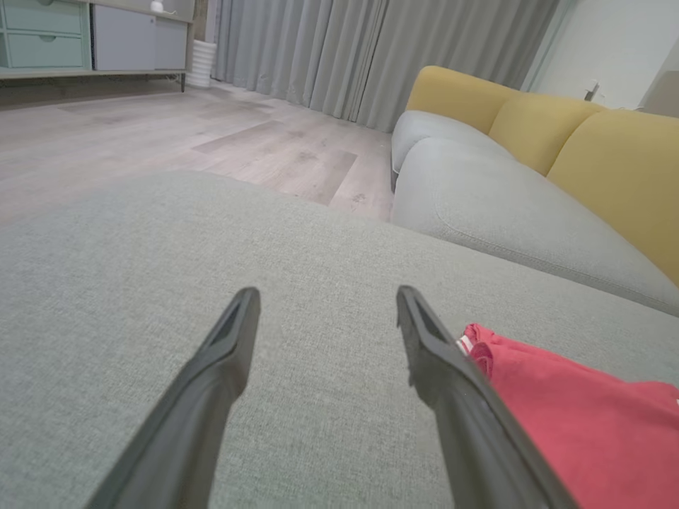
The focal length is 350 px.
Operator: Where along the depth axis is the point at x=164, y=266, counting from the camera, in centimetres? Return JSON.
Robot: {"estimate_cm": 27.0}
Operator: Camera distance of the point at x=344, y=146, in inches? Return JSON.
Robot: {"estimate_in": 98.5}
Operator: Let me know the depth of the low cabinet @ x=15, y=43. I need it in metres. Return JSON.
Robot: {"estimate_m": 1.371}
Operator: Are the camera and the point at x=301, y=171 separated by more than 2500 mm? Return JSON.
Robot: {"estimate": false}
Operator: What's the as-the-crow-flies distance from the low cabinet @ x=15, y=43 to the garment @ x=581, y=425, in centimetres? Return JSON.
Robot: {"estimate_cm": 216.3}
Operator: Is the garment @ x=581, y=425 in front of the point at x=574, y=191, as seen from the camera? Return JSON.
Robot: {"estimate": true}
